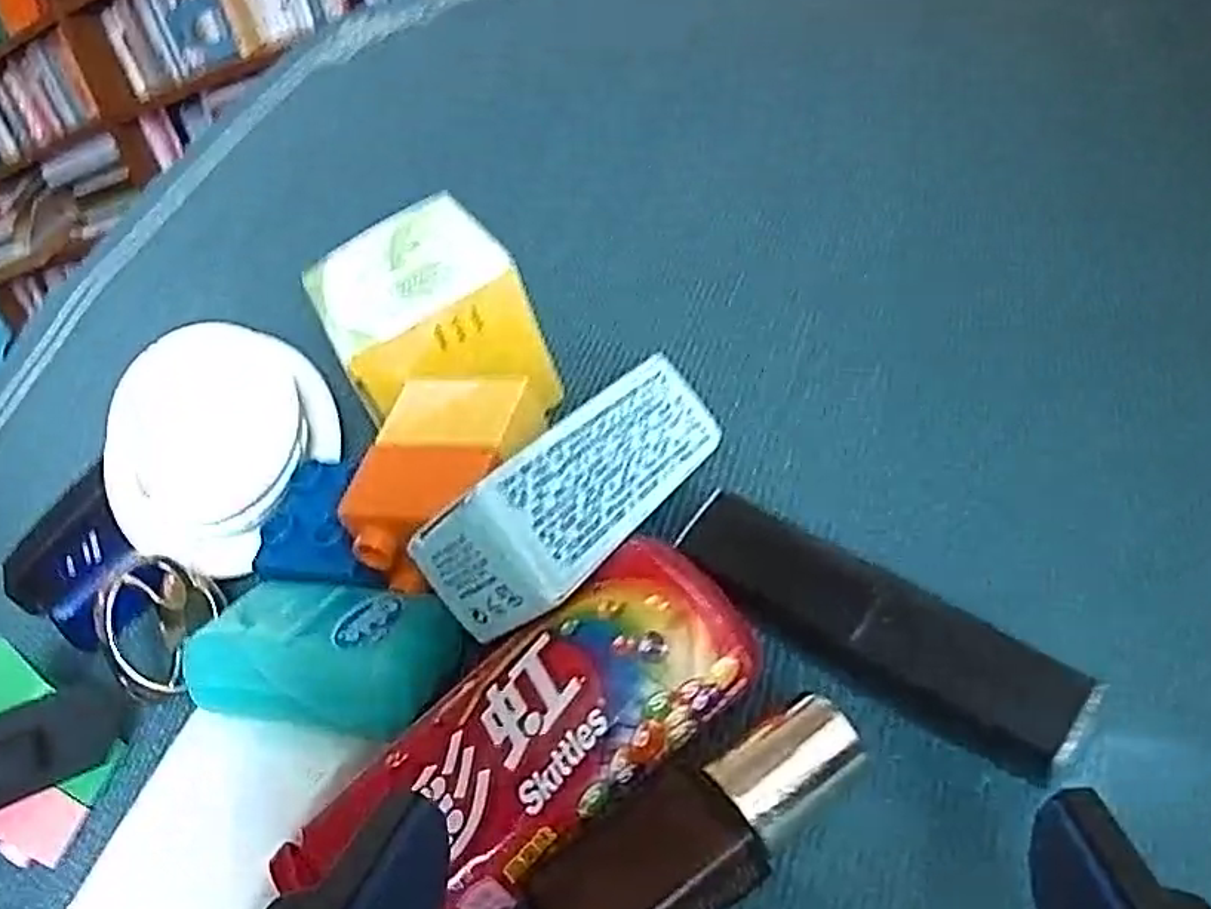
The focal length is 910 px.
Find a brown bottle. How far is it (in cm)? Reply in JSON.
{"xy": [676, 856], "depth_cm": 12.8}
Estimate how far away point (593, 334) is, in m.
0.23
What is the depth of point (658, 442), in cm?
17.0
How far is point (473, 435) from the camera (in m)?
0.17
